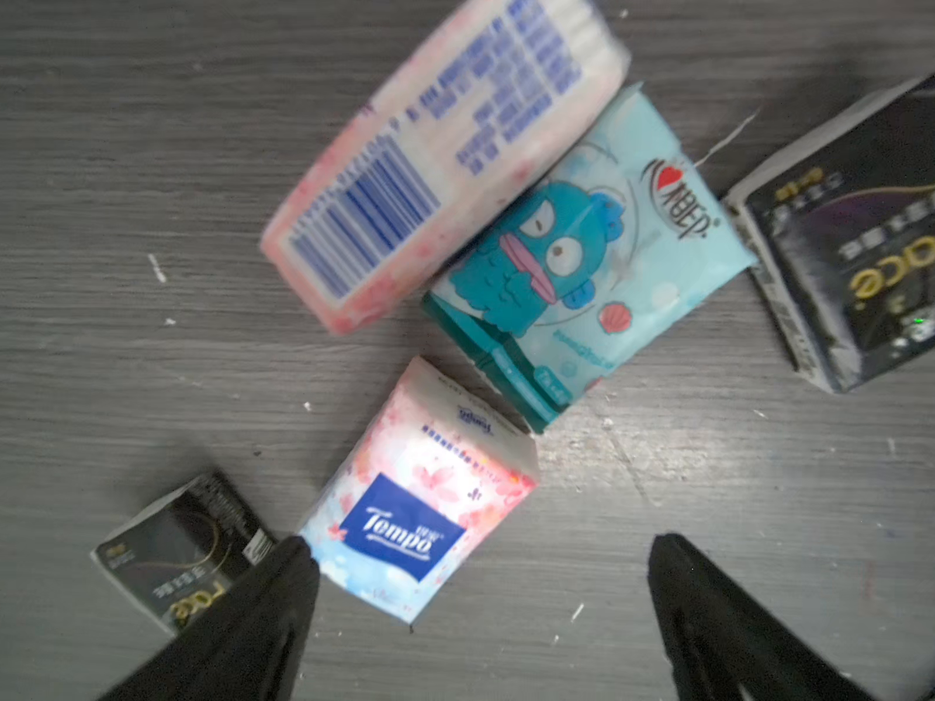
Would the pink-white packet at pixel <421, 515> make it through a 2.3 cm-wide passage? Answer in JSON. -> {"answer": false}
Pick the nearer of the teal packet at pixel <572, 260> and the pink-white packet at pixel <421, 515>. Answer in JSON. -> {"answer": "teal packet"}
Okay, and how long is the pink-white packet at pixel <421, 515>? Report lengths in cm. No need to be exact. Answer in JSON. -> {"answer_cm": 8}
